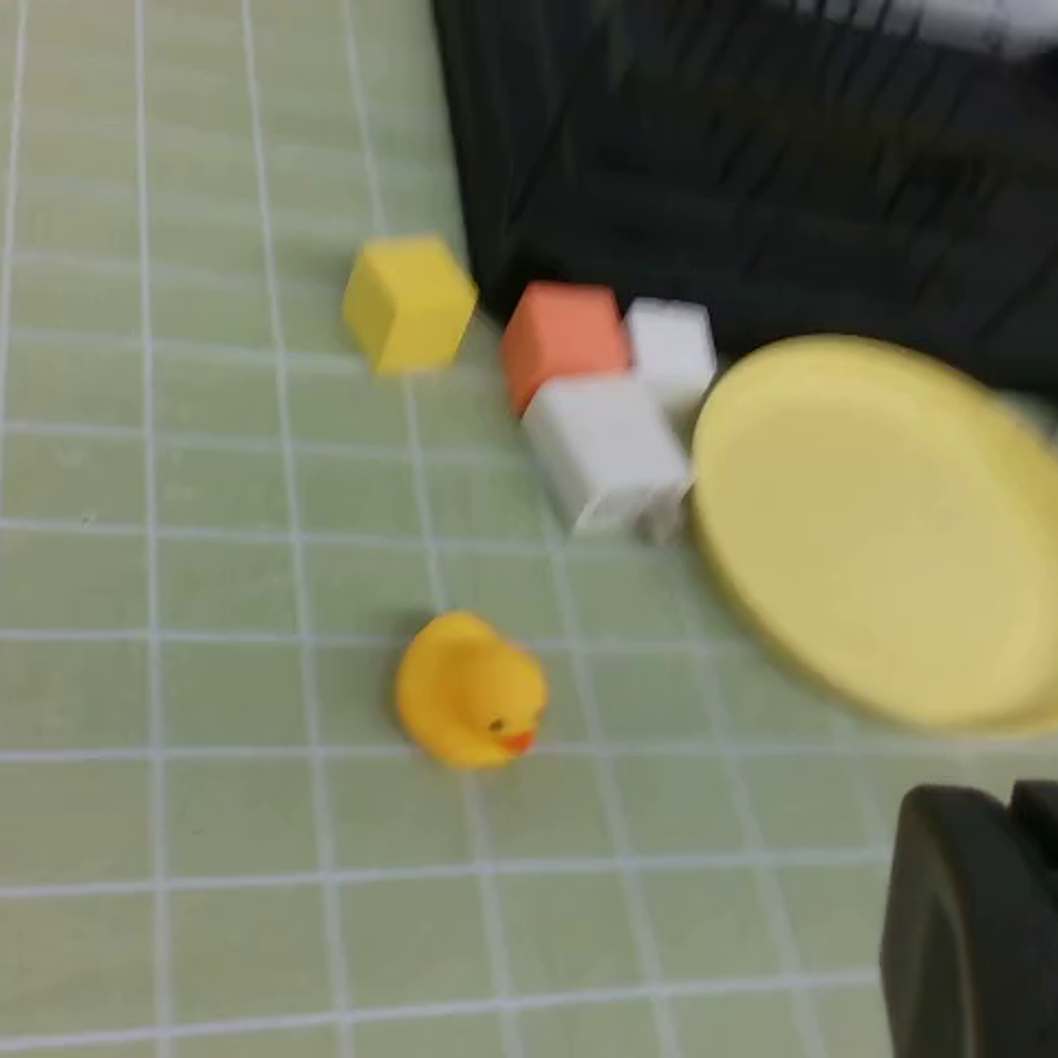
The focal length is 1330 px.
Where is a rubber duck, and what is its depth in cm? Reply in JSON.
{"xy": [470, 693], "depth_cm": 42.4}
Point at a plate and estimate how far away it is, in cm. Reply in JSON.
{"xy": [911, 545], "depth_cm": 56.3}
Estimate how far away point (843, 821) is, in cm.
46.8
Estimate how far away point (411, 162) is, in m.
0.628
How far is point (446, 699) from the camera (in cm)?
42.8
